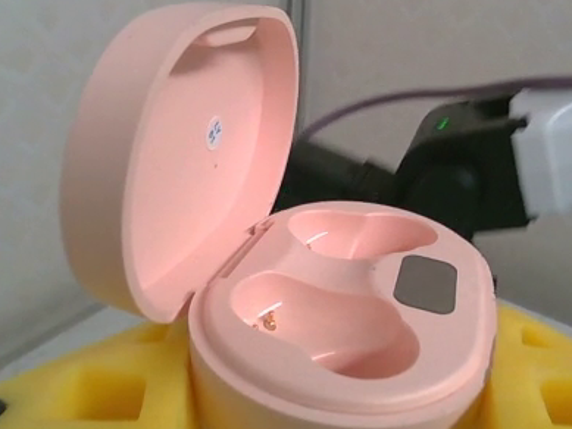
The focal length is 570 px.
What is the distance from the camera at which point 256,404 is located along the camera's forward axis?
0.205ft

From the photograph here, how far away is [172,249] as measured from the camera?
85 mm

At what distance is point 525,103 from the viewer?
0.29 m

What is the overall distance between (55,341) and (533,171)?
0.55 m

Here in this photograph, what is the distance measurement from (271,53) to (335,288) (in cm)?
4.4

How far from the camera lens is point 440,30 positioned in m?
0.72

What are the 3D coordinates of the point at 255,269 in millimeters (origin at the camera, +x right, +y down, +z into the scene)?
(-4, 8, 82)

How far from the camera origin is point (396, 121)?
80.9 centimetres

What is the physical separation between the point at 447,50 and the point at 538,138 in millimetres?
498

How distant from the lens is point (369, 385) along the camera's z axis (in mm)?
62

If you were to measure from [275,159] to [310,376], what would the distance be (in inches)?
2.16

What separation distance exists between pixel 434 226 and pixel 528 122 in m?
0.20

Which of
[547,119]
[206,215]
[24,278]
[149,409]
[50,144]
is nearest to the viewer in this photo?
[149,409]

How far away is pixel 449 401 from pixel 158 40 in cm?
5.1

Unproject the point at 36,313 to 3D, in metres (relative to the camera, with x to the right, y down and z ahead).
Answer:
(-0.274, 0.108, 0.666)

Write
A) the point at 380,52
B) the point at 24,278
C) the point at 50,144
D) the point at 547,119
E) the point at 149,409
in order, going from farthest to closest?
1. the point at 380,52
2. the point at 24,278
3. the point at 50,144
4. the point at 547,119
5. the point at 149,409

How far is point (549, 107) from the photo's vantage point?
271 millimetres

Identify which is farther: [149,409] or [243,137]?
[243,137]

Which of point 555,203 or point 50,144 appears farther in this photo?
point 50,144

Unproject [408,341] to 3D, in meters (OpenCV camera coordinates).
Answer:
(0.015, 0.016, 0.071)

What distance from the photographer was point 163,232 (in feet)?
0.27

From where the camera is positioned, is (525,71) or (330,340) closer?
(330,340)

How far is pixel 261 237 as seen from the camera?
3.70 inches
